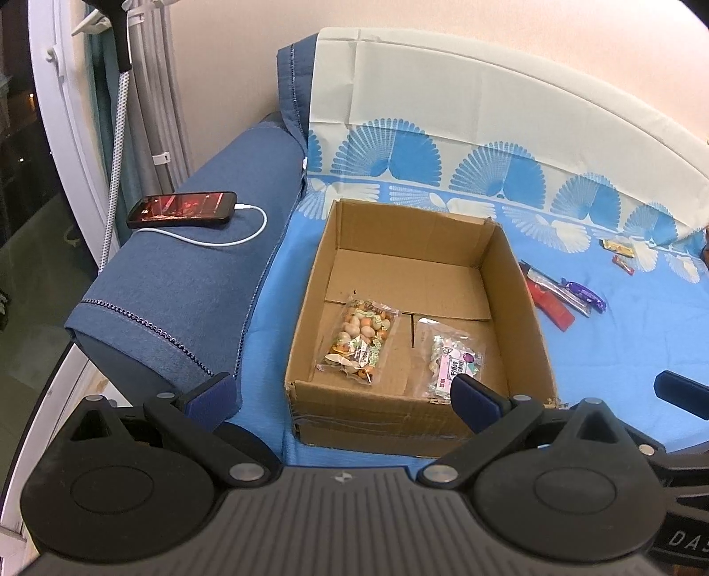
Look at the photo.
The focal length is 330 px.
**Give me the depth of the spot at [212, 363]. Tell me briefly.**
The camera is 34.6 centimeters from the spot at [212, 363].

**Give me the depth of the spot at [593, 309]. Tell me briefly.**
52.9 centimeters from the camera.

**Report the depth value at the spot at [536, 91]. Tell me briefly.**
The spot at [536, 91] sits about 58.7 centimeters away.

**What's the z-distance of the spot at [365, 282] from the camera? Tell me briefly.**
52.5 centimeters, roughly.

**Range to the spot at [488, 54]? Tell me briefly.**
56.3 centimeters or so.

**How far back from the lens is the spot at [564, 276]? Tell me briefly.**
I'd estimate 59.5 centimeters.

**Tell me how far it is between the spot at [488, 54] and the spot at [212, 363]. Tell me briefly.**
83.2 centimeters or so.

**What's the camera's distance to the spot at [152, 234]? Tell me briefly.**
That's 37.8 centimeters.

